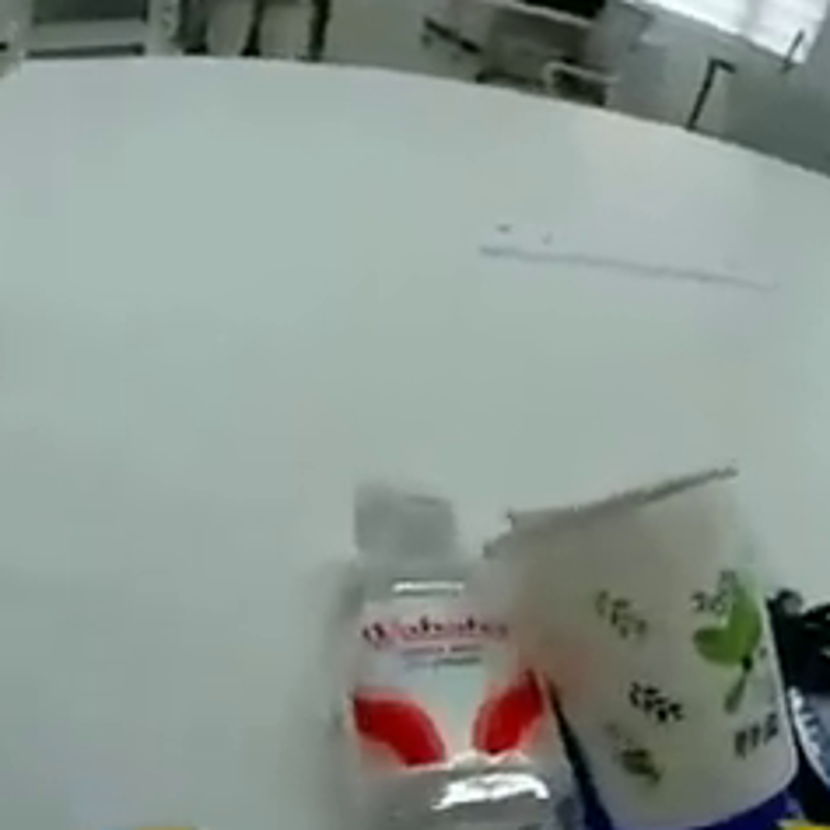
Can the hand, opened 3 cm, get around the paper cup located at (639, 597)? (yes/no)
no
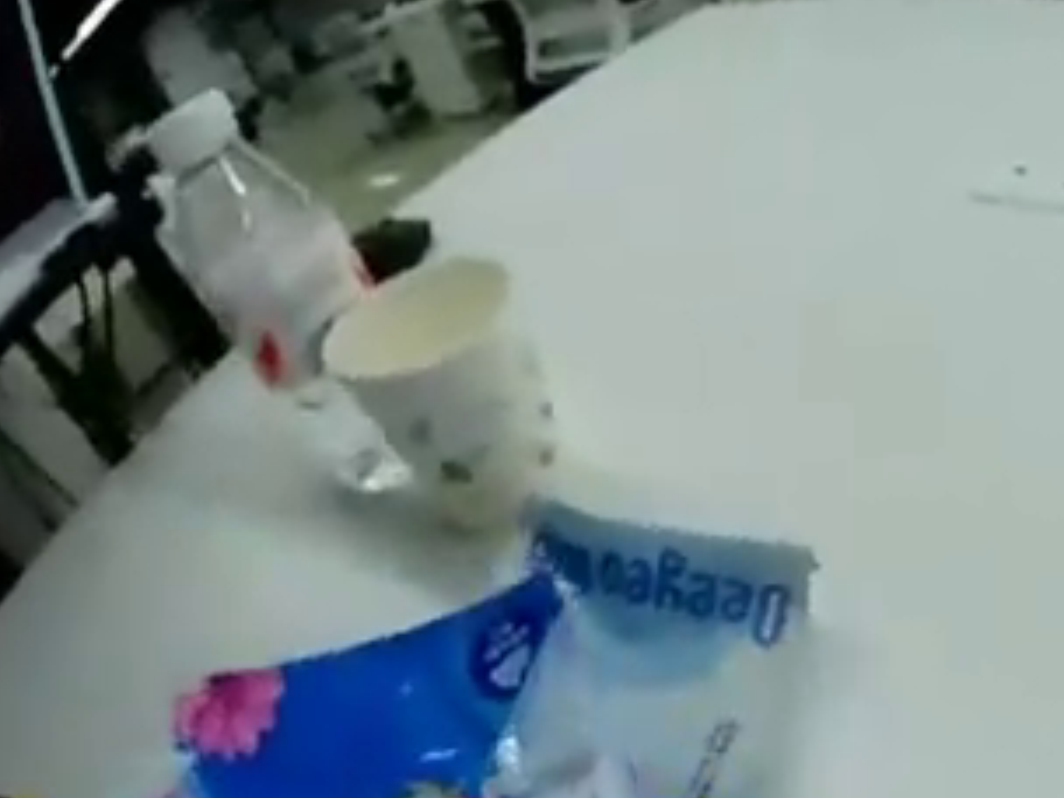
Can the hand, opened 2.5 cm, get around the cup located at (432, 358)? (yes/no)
no
